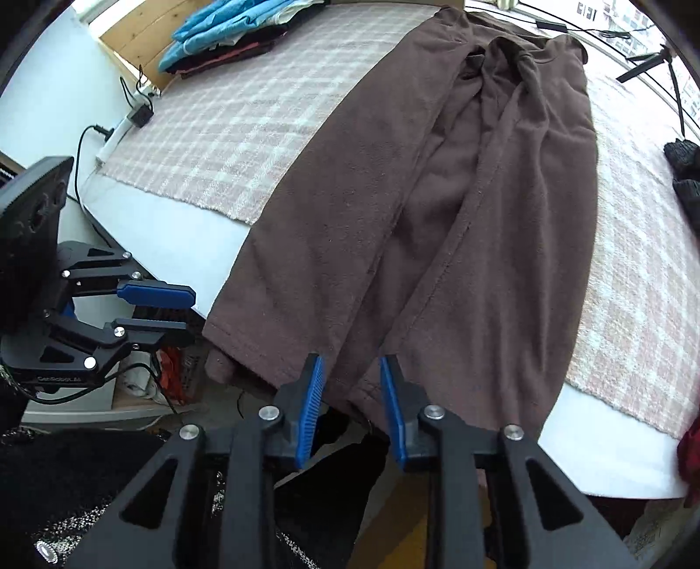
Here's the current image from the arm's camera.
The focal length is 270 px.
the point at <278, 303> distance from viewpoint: 6.5 in
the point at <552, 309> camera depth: 5.3 in
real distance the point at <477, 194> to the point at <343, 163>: 3.7 in
